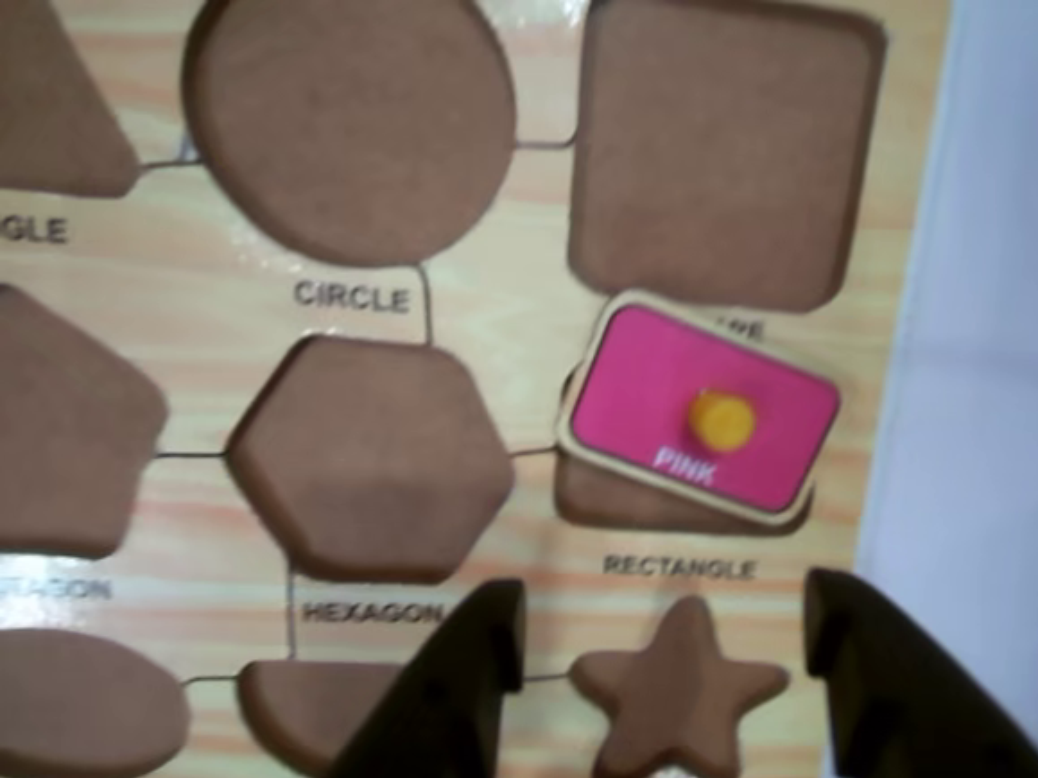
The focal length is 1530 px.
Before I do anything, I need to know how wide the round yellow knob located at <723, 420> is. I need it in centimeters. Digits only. 1.7
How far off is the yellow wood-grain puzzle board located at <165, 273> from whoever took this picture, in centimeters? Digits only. 35.9
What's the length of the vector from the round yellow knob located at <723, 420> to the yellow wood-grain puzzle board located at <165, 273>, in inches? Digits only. 5.3
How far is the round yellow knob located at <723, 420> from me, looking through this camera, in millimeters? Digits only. 366
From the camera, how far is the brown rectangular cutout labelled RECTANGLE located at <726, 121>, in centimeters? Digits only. 35.9
